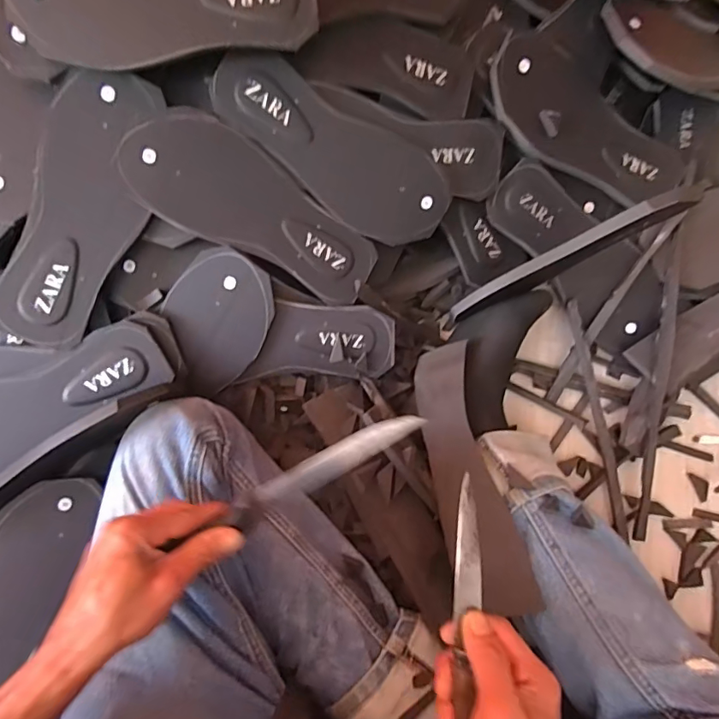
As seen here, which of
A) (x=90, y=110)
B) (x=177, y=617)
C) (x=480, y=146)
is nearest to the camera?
(x=177, y=617)

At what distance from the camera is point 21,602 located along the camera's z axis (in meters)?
0.442

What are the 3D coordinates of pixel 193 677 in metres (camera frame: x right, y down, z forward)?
(-0.128, 0.245, 0.369)

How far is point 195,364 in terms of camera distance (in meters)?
0.480

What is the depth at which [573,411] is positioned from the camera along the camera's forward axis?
55.0 centimetres

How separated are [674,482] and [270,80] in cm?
58.5

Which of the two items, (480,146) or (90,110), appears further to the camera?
(480,146)

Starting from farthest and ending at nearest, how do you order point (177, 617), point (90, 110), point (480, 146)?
point (480, 146)
point (90, 110)
point (177, 617)

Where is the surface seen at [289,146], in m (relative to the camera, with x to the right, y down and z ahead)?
(-0.067, -0.203, 0.457)

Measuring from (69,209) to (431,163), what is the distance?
342mm

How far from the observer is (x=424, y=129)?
0.489 m

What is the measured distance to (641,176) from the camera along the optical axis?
1.770 feet

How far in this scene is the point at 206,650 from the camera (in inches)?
14.74

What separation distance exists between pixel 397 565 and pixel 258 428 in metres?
0.197

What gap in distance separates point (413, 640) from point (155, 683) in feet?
0.719

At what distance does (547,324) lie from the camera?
58.5 centimetres

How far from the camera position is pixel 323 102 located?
0.458 meters

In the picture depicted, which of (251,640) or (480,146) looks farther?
(480,146)

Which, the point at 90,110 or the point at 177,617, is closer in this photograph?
the point at 177,617

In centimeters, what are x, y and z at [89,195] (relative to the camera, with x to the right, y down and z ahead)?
(-23.8, -14.4, 42.2)

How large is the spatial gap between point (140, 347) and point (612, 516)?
1.682 feet

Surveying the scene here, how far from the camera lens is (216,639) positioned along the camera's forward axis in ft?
1.235

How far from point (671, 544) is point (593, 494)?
3.60 inches
